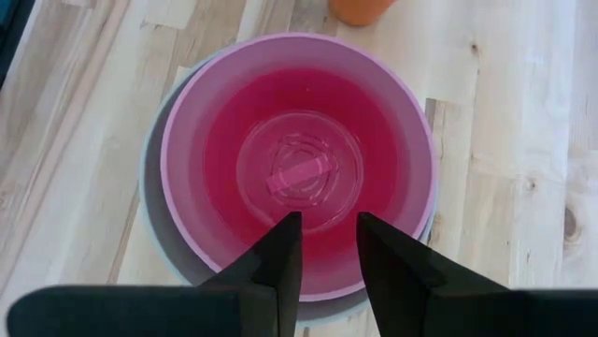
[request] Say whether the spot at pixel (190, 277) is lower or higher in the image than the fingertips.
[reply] The spot at pixel (190, 277) is lower in the image.
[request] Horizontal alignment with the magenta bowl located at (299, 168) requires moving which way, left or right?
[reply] Left, judging by the image.
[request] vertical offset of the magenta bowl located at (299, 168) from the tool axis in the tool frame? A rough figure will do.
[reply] You'd move 2cm down.
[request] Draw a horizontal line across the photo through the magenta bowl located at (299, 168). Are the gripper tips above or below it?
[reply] In the photo, the gripper tips are below the magenta bowl located at (299, 168).
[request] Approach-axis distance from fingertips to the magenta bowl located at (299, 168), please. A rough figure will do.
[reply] 12cm in the pointing direction.
